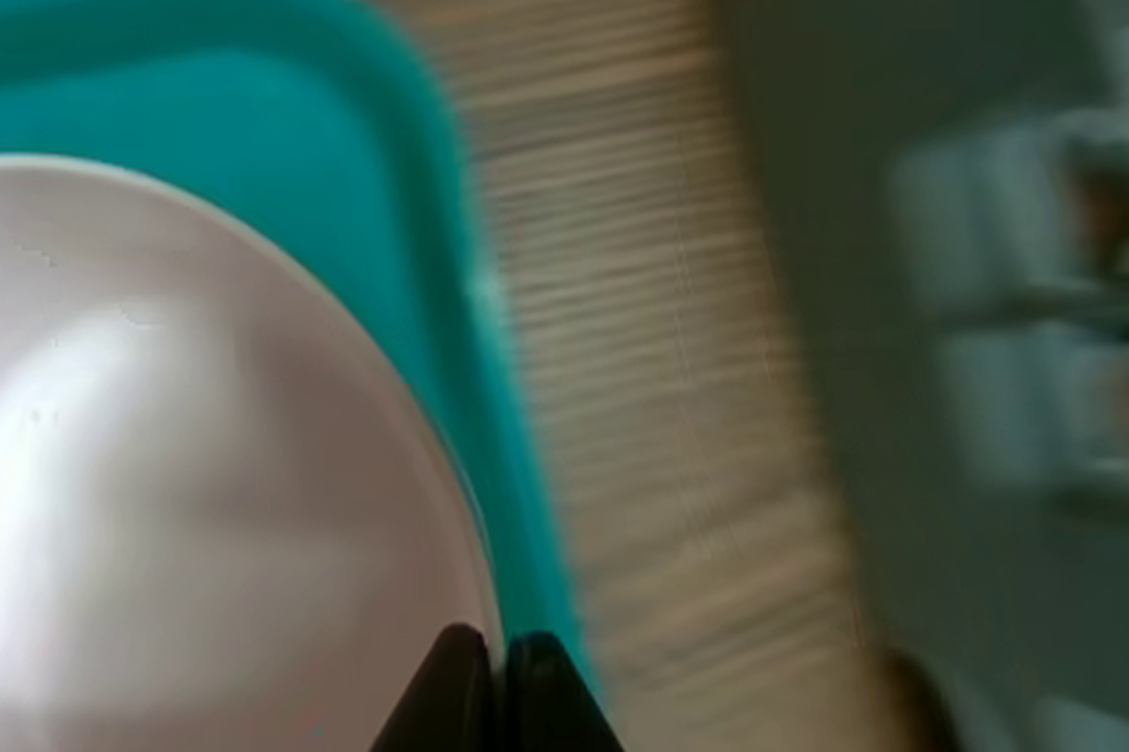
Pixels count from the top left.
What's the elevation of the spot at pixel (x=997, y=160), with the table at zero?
68 millimetres
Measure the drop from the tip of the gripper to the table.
94 millimetres
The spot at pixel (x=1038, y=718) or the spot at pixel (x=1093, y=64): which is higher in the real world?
The spot at pixel (x=1093, y=64)
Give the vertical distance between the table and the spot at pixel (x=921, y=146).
54 millimetres
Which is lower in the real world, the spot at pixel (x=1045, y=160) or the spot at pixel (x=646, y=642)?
The spot at pixel (x=646, y=642)
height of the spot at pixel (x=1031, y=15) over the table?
82 millimetres
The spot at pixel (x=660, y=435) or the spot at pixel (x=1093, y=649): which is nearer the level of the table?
The spot at pixel (x=660, y=435)
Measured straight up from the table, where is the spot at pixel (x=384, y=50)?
19 millimetres
